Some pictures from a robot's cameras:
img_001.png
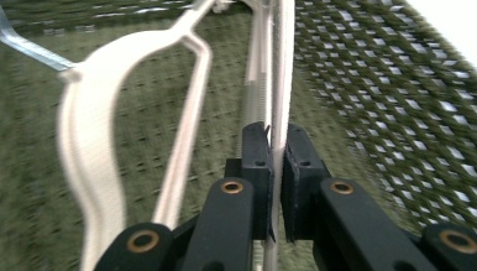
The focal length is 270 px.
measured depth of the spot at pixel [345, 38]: 226 millimeters
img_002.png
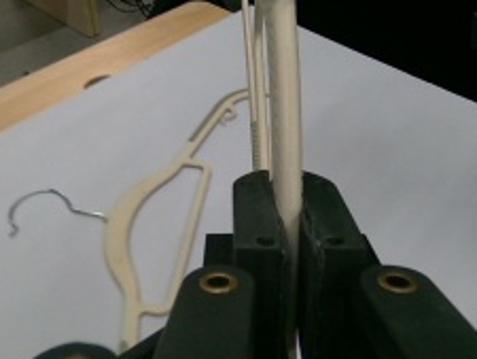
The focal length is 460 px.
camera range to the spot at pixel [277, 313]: 79 millimeters
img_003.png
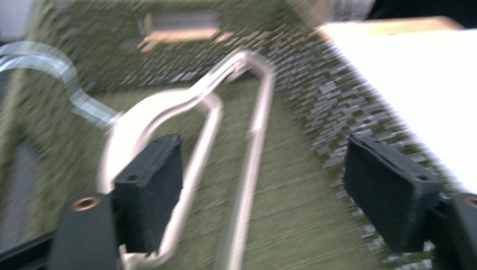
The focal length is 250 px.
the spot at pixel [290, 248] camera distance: 229 millimeters
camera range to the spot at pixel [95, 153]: 264 millimeters
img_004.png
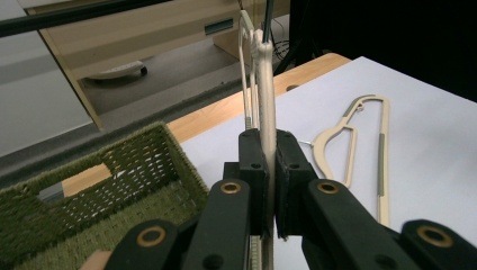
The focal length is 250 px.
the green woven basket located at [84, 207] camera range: 345 millimeters
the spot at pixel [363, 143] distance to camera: 461 millimeters
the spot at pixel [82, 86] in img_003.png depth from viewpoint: 294 millimeters
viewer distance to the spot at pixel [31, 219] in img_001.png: 175 millimeters
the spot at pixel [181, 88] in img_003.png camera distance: 336 millimeters
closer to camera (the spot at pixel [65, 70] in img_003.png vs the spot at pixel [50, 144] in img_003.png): the spot at pixel [50, 144] in img_003.png
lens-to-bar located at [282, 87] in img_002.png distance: 88 millimeters
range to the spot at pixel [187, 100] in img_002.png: 487 millimeters
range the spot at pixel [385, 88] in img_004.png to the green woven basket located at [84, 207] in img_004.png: 659 millimeters
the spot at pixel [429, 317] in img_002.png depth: 63 millimeters
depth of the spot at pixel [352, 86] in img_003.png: 218 millimeters
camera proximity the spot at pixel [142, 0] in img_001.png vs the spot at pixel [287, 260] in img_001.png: the spot at pixel [287, 260] in img_001.png
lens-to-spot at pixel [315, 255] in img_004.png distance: 71 millimeters
